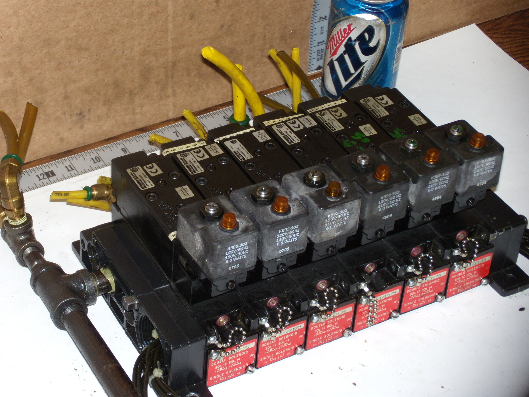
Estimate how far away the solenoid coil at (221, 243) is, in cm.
87.1
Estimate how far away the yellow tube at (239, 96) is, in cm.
98.1
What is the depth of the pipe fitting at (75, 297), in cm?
92.5
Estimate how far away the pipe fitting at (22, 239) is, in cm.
96.0
